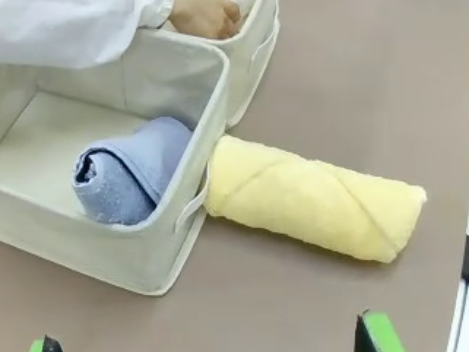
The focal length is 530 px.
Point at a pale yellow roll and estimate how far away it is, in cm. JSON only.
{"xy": [361, 216], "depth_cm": 47.9}
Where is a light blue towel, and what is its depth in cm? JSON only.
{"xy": [121, 173], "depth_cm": 40.7}
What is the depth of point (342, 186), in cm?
49.0
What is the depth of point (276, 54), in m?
0.69
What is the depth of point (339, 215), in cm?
48.5
